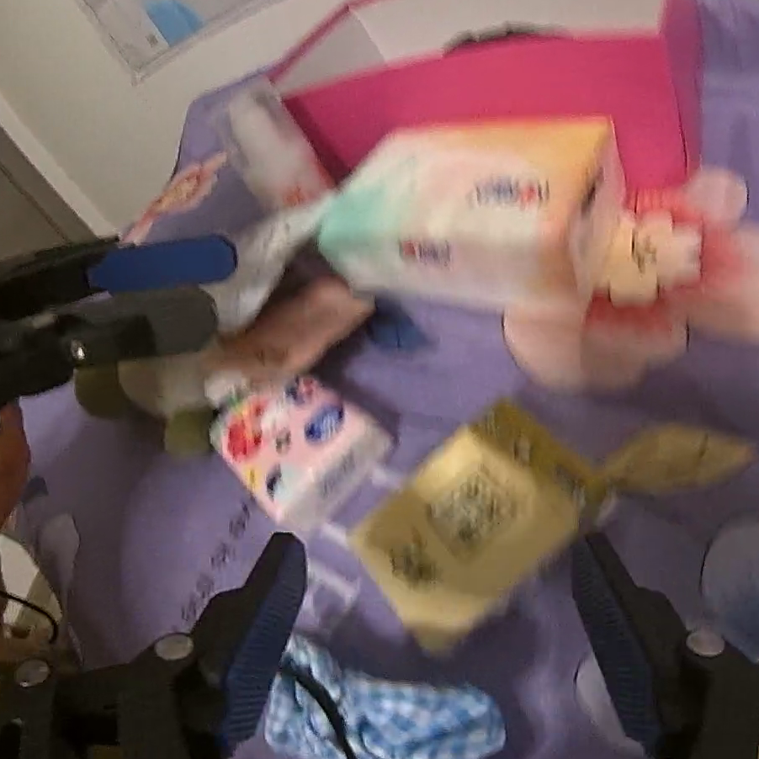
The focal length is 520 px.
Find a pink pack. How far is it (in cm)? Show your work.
Position in the image: (298, 449)
Opposite edges: (246, 490), (341, 400)
Apparent size = √((341 − 246)² + (490 − 400)²) = 131 px
Physical size ≈ 5.3 cm
Distance from the camera = focal length × physical size / apparent size = 520 × 5.3 / 131 = 21.0 cm
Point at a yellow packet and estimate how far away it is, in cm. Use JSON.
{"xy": [475, 525], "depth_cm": 15.5}
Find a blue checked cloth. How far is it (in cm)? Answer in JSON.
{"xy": [407, 735], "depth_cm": 13.9}
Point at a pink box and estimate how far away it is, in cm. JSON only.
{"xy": [542, 79], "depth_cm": 19.6}
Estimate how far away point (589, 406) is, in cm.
18.5
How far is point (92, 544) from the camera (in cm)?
25.9
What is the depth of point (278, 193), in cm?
26.8
